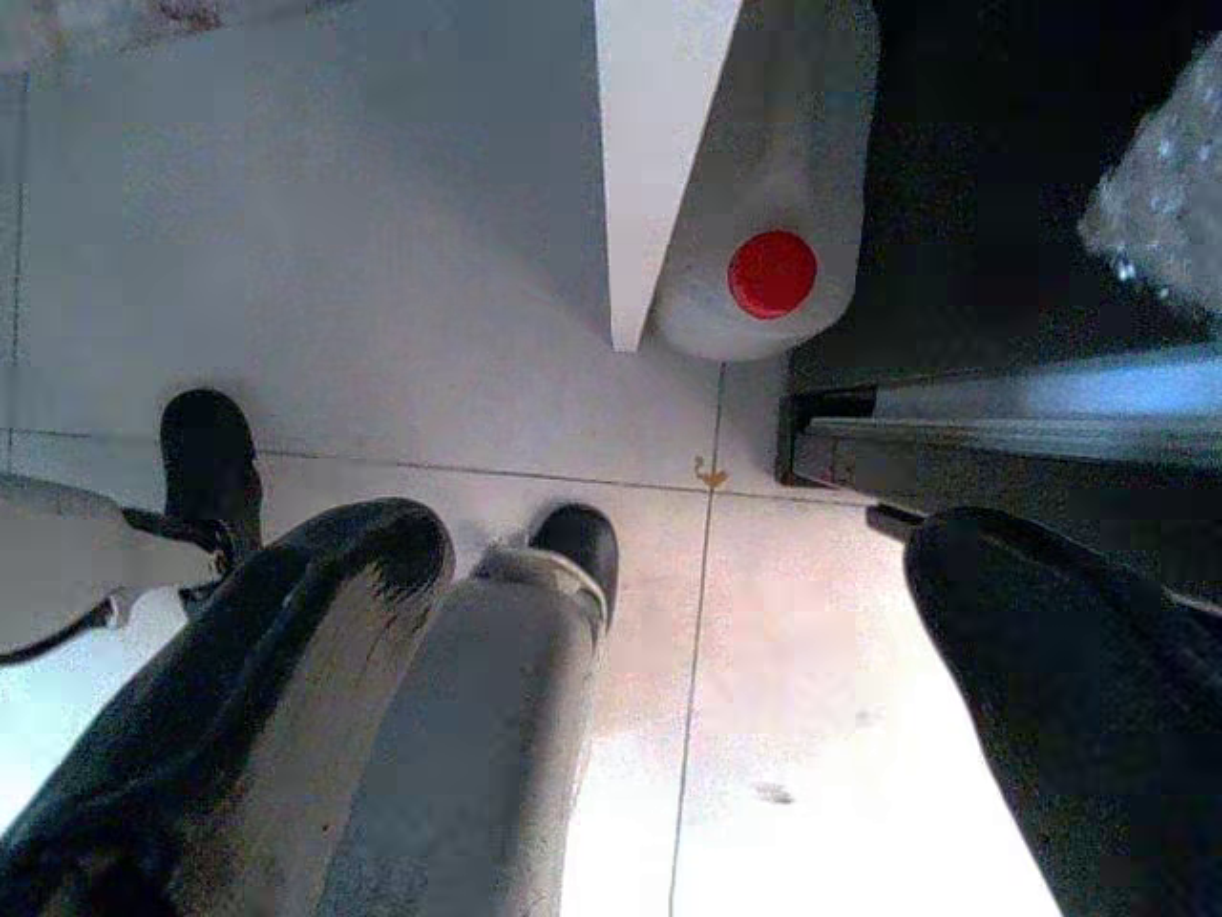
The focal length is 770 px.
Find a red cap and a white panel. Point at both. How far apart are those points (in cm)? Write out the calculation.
Red cap: pixel (774, 276), depth: about 40.6 cm
White panel: pixel (661, 134), depth: about 16.3 cm
Gap in the image plane: about 8.0 cm
Depth gap = 40.6 - 16.3 = 24.3 cm
Straight-line distance = sqrt(gap in the image plane^2 + depth gap^2) = sqrt(8.0^2 + 24.3^2) = 25.6 cm
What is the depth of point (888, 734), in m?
0.635
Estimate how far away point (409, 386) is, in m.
0.613
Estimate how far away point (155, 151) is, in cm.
60.6
